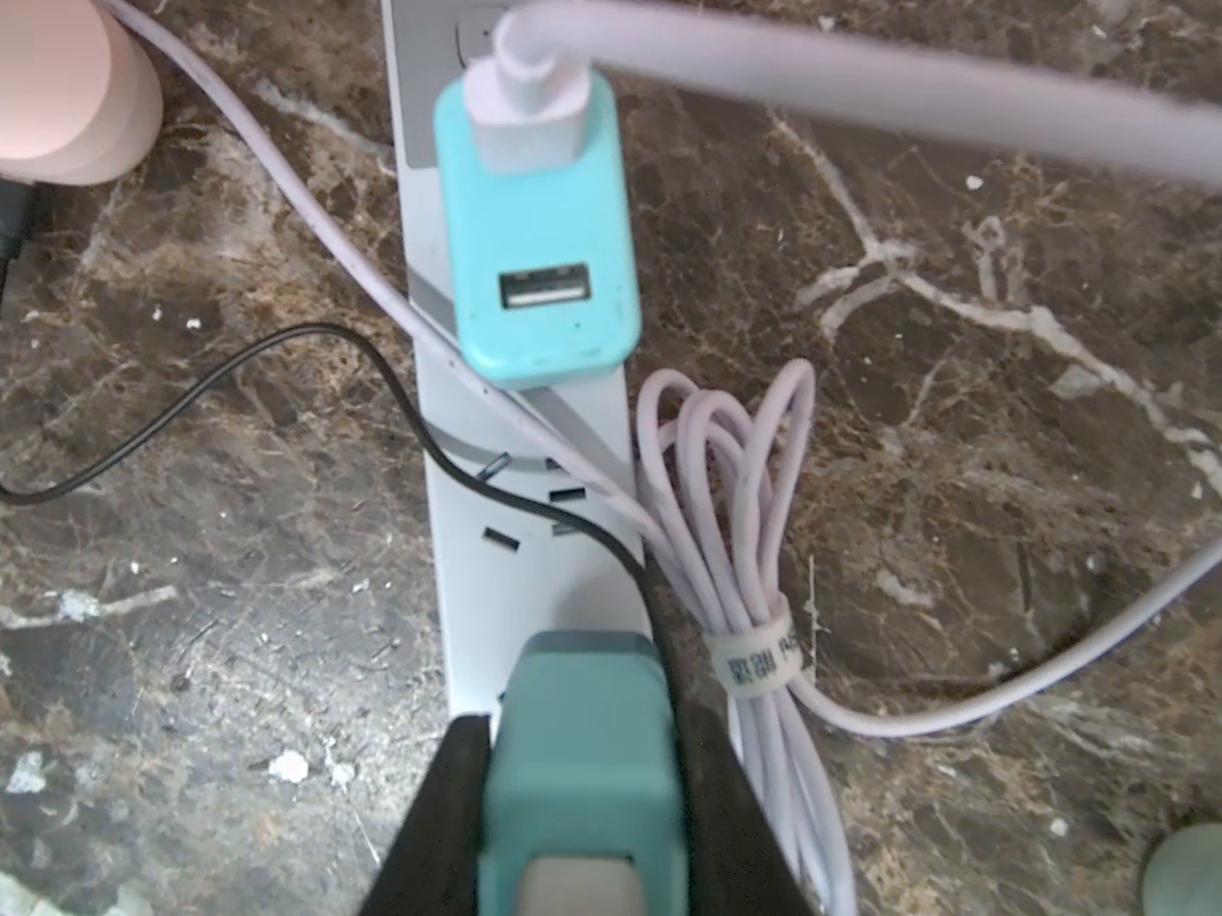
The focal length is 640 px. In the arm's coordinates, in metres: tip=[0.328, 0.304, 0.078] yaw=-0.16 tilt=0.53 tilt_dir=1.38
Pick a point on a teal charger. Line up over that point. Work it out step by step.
Teal charger: at (581, 804)
Where the gripper would land: (588, 748)
Gap right in the image: about -0.001 m
Gap up in the image: about 0.002 m
Image right, in the arm's axes = (cos(yaw), sin(yaw)) = (cos(-0.16), sin(-0.16)) = (0.987, -0.159)
Image up, in the arm's axes = (-sin(yaw), cos(yaw)) = (0.159, 0.987)
Move = gap right * image right + gap up * image up = -0.001 * (0.987, -0.159) + 0.002 * (0.159, 0.987) = (-0.001, 0.002) m
Target = tip + move = (0.328, 0.304) + (-0.001, 0.002) = (0.327, 0.306) m
Length of the move = sqrt((-0.001)^2 + 0.002^2) = 0.002 m
Lined up before moving (within 0.02 m)? 0.002 < 0.02, so yes
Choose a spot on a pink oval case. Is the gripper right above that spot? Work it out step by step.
Pink oval case: at (6, 80)
Where the gripper would land: (588, 748)
Gap right in the image: about -0.124 m
Gap up in the image: about 0.113 m
Image right, in the arm's axes = (cos(yaw), sin(yaw)) = (cos(-0.16), sin(-0.16)) = (0.987, -0.159)
Image up, in the arm's axes = (-sin(yaw), cos(yaw)) = (0.159, 0.987)
Move = gap right * image right + gap up * image up = -0.124 * (0.987, -0.159) + 0.113 * (0.159, 0.987) = (-0.104, 0.131) m
Target = tip + move = (0.328, 0.304) + (-0.104, 0.131) = (0.224, 0.435) m
Length of the move = sqrt((-0.104)^2 + 0.131^2) = 0.167 m
Lined up (within 0.02 m)? 0.167 >= 0.02, so no
